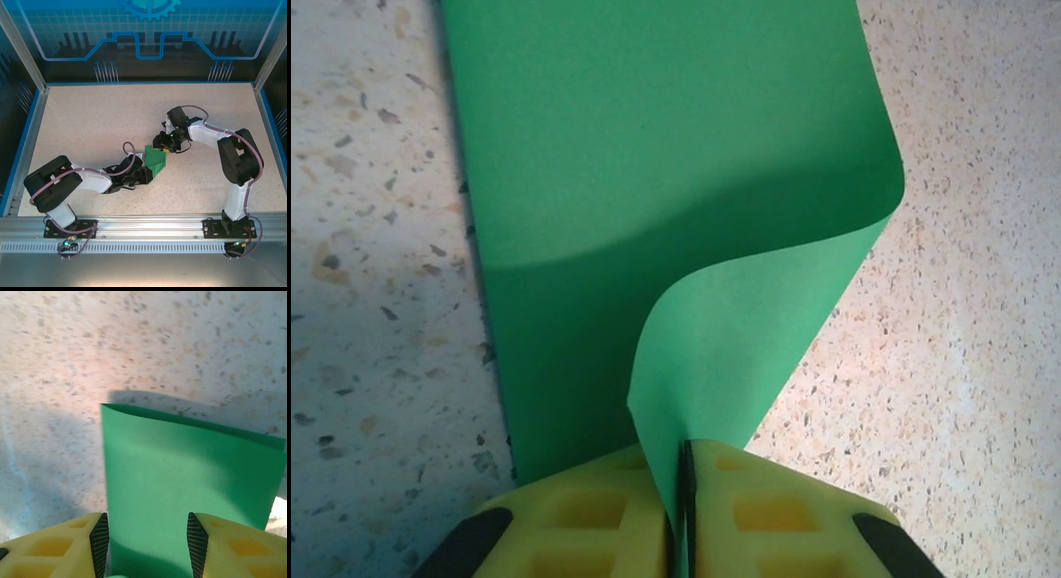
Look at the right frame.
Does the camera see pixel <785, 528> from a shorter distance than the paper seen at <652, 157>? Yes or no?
Yes.
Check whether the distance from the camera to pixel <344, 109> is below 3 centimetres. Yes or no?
No.
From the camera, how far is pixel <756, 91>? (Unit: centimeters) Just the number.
11.1
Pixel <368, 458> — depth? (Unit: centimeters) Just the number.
6.8
